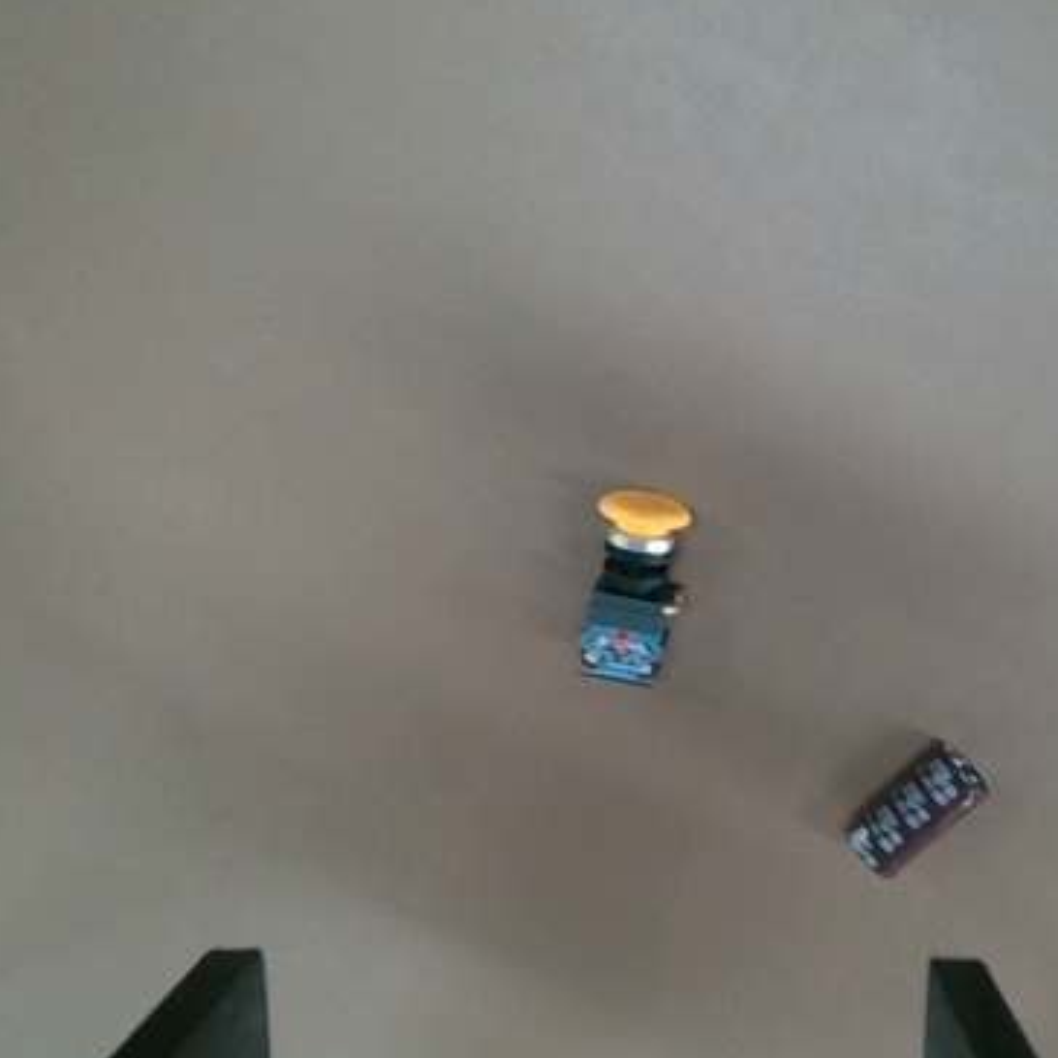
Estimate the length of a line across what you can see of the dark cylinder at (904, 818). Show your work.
Actual size ~ 6.5 cm
Opposite edges: (860, 860), (966, 761)
Apparent size = sqrt((966 - 860)**2 + (860 - 761)**2) = 145 px
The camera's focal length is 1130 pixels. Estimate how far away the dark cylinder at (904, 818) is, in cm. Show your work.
Depth = focal length * actual size / apparent size = 1130 * 6.5 / 145 = 50.7 cm
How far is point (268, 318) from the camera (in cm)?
48.9
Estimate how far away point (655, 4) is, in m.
0.439
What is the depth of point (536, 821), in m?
0.547
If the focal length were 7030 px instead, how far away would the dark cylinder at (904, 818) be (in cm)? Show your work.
Depth = focal length * actual size / apparent size = 7030 * 6.5 / 145 = 315.1 cm
